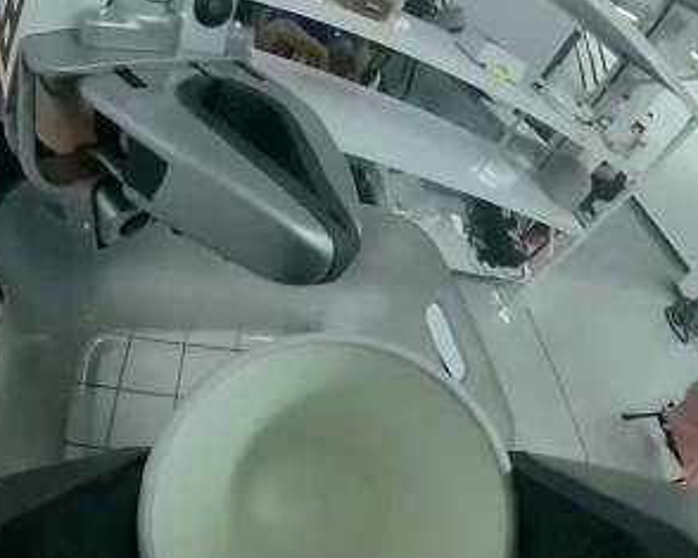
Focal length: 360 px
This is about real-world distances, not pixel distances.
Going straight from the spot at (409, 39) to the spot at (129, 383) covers 1.10m.
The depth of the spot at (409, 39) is 0.93m.
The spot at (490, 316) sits 2.00m from the camera.
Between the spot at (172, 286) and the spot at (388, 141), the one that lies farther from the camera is the spot at (388, 141).
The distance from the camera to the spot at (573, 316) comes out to 2.39m.
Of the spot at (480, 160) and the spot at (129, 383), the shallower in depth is the spot at (129, 383).
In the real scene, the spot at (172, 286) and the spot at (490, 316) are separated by 1.91m, point to point.
